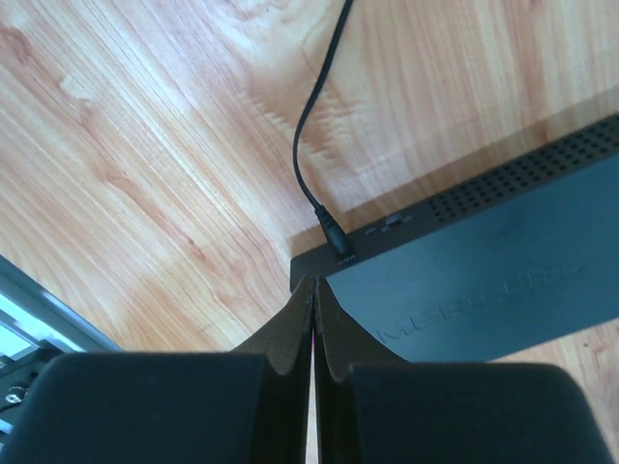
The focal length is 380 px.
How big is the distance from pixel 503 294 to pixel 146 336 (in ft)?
0.637

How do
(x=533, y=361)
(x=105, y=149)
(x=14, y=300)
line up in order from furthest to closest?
(x=533, y=361) > (x=14, y=300) > (x=105, y=149)

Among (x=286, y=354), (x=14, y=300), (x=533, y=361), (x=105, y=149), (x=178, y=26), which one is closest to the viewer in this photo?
(x=286, y=354)

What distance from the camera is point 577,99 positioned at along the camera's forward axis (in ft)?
0.497

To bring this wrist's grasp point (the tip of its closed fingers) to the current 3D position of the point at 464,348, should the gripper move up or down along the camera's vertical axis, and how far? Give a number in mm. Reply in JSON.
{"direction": "down", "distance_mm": 39}

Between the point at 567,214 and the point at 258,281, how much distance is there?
144mm

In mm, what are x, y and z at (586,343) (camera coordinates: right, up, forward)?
(172, -69, 237)

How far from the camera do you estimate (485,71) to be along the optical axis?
14.4 cm

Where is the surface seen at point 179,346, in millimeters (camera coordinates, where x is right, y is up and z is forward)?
(-82, -67, 224)

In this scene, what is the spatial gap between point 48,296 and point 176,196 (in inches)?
3.90

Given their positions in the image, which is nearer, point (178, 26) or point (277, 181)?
point (178, 26)

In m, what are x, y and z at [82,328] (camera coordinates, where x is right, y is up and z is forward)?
(-0.133, -0.053, 0.213)

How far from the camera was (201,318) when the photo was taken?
212 millimetres

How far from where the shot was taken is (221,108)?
0.149 meters

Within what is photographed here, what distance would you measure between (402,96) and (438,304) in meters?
0.095

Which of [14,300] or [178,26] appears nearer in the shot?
[178,26]

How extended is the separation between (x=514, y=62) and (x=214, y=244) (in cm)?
15.0

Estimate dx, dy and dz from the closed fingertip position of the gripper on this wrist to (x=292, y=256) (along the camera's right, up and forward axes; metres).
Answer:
(-0.011, 0.009, 0.041)

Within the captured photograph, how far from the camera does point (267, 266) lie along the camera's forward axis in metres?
0.193

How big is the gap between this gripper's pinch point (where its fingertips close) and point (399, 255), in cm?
4.0

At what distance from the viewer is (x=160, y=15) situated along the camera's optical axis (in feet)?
0.426

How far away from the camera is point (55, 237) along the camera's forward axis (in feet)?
0.586

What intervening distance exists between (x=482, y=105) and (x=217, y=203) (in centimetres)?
12.0

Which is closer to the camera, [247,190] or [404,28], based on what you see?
[404,28]

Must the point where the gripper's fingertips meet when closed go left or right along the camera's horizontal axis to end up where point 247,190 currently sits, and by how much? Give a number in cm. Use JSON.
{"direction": "left", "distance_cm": 3.0}

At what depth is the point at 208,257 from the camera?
0.619 ft

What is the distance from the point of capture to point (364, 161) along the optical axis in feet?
0.536
